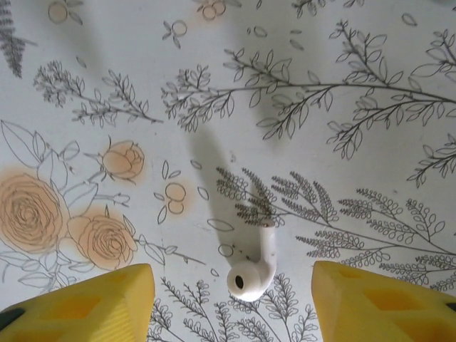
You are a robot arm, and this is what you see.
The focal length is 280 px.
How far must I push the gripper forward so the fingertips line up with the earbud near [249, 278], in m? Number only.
0.012
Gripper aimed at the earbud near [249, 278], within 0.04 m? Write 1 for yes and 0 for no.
1
